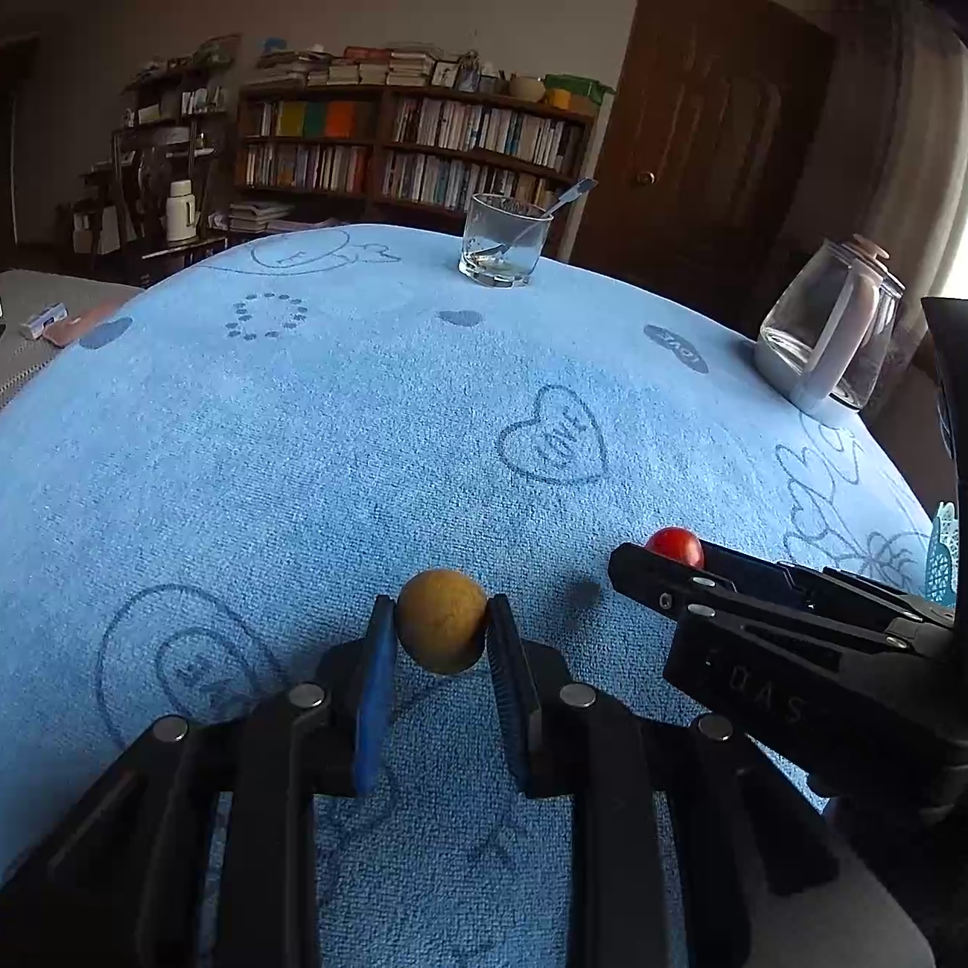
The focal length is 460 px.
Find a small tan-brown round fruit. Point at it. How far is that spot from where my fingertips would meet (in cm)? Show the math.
Where the fingertips would meet: pixel (440, 610), depth ~ 13.1 cm
Small tan-brown round fruit: pixel (439, 606), depth ~ 11.1 cm
Ahead = object depth - fingertip depth = 11.1 - 13.1 = -2.0 cm
Right of the fingertips ~ 0.0 cm
Down from the fingertips ~ -0.6 cm
Total distance = sqrt(ahead**2 + right**2 + down**2) = sqrt((-2.0)**2 + 0.0**2 + (-0.6)**2) = 2.1 cm
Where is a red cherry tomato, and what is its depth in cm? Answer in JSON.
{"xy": [671, 542], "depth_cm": 16.4}
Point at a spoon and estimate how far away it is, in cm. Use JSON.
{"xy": [580, 186], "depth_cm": 29.8}
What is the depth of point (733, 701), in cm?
7.5
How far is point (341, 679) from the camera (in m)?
0.086
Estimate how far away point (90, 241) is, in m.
2.094
